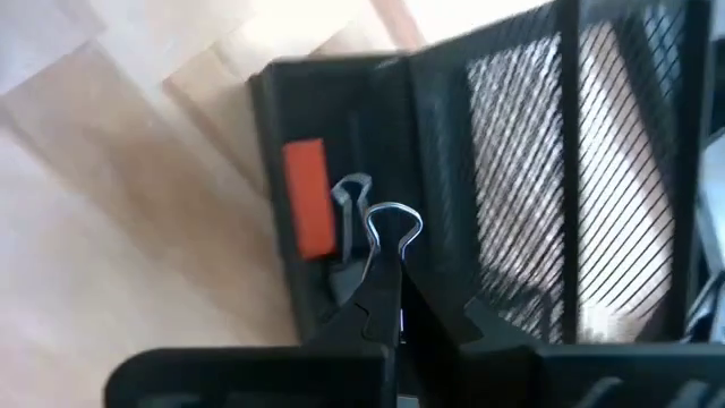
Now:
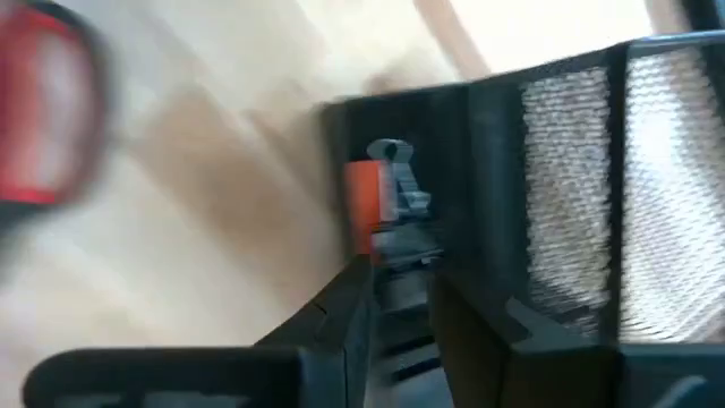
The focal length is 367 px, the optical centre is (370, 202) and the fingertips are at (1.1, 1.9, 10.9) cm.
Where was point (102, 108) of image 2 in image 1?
out of view
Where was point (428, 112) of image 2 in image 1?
[369, 92]
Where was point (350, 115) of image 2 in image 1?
[283, 87]
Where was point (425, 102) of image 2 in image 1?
[365, 80]
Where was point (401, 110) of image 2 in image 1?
[339, 85]
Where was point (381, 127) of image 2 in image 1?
[317, 102]
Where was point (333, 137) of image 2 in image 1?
[263, 111]
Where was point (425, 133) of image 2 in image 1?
[367, 114]
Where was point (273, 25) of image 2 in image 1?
out of view
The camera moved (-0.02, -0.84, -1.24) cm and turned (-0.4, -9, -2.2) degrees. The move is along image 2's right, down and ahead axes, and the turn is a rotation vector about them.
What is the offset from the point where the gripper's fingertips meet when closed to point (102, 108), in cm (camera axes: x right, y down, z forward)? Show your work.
In image 1: out of view, so can't triangulate
Depth ≈ 13.2 cm
Right of the camera ≈ -9.8 cm
Down from the camera ≈ -3.4 cm
Offset = (right, down, depth) - fingertips = (-9.8, -3.4, 13.2) - (1.1, 1.9, 10.9) = (-10.9, -5.3, 2.3) cm
Between the fingers? no
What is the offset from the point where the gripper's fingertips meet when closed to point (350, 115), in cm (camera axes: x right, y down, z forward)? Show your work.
In image 1: (283, 87)
Lens distortion: small
Without the rotation = (283, 87) rotated by (0.4, 9, 2.2) degrees = (346, 85)
Parallax in y = 85 - 115 = -30 px
Pixels from centre = 85 - 202 = -117 px
Depth = (focal length × move down - pixels from centre × move ahead) / parallax = (367 × (-0.84) - (-117) × (-1.24)) / (-30) = (-308.28 - 145.08) / (-30) = -453.36 / (-30) = 15.1 cm
Right of the camera = (x - centre x) × depth / focal length = (350 - 370) × 15.1 / 367 = -0.8 cm
Down from the camera = (y - centre y) × depth / focal length = (115 - 202) × 15.1 / 367 = -3.6 cm
Offset = (right, down, depth) - fingertips = (-0.8, -3.6, 15.1) - (1.1, 1.9, 10.9) = (-1.9, -5.5, 4.2) cm
Between the fingers? no
